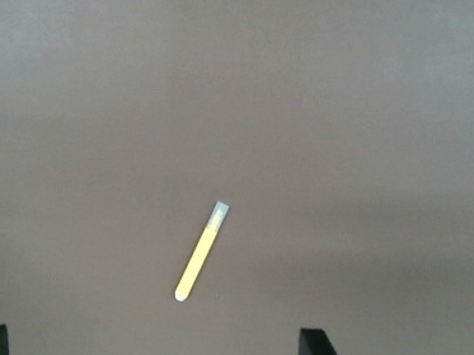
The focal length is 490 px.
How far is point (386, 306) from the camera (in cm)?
60.3
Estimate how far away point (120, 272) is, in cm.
60.1
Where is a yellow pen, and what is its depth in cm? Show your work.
Location: (202, 252)
Edge pixels: (178, 301), (223, 203)
Apparent size = sqrt((223 - 178)**2 + (301 - 203)**2) = 108 px
Actual size ~ 13.4 cm
Depth = focal length * actual size / apparent size = 490 * 13.4 / 108 = 60.8 cm
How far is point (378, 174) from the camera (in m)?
0.58
